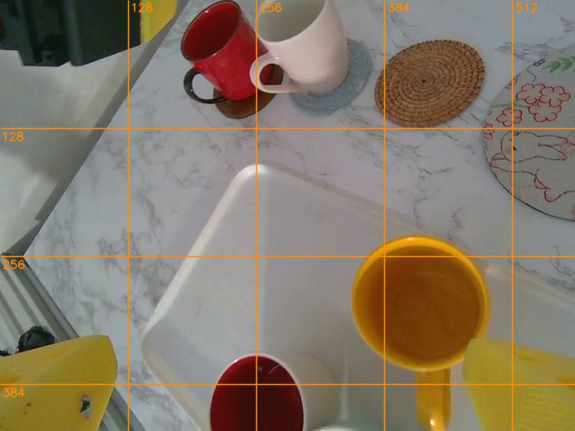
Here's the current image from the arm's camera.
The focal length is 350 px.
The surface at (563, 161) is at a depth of 290 mm.
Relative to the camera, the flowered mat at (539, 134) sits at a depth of 305 mm.
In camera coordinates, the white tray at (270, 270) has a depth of 379 mm.
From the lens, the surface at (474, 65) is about 350 mm away.
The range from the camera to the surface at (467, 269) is 215 mm.
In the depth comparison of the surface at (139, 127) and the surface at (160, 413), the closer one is the surface at (160, 413).
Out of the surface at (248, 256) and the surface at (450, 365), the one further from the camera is the surface at (248, 256).
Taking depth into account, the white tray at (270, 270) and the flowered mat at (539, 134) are 280 mm apart.
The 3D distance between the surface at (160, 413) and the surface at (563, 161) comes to 461 mm.
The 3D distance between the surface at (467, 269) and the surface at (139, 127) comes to 546 mm.
